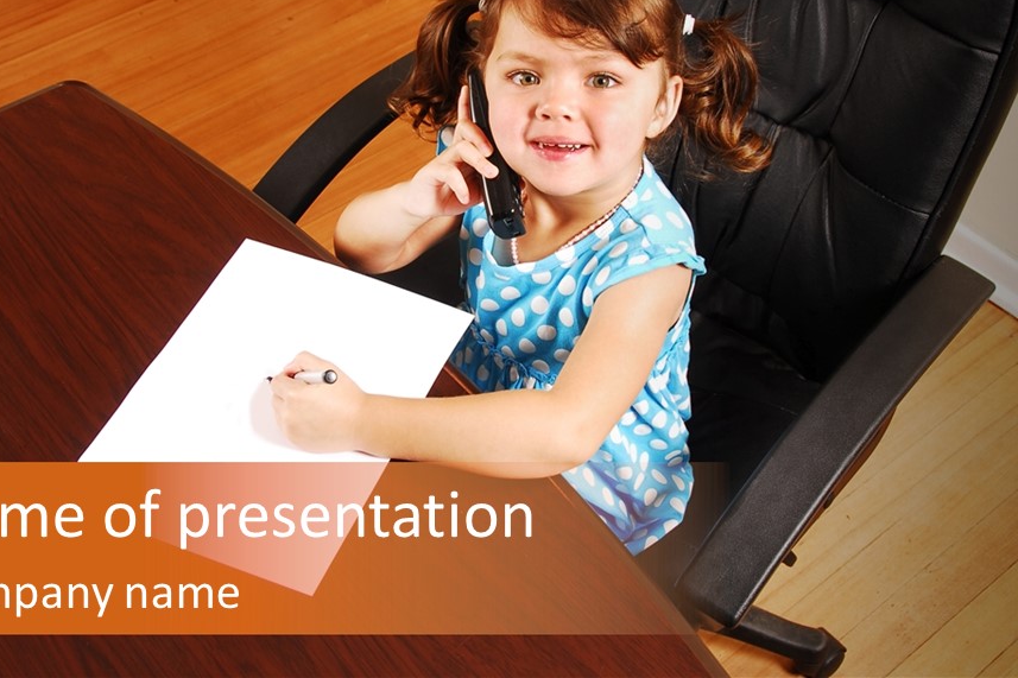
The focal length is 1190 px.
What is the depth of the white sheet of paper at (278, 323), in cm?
97.0
